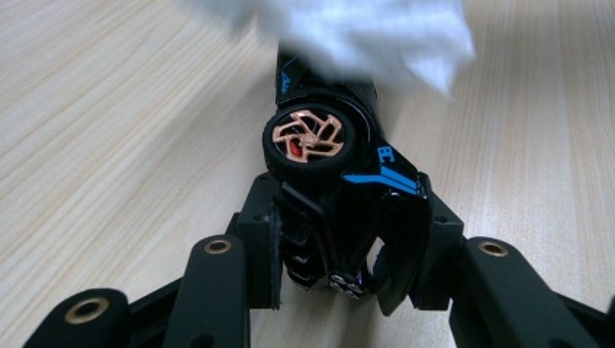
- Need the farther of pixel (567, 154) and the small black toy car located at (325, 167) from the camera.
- pixel (567, 154)
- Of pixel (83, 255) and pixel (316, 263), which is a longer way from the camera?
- That's pixel (83, 255).
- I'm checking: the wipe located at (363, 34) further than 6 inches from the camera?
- no
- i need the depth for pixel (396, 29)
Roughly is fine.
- Looks like 3 inches.
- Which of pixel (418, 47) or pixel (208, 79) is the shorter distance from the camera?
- Closer: pixel (418, 47)
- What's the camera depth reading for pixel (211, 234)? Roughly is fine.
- I'd say 5 inches.
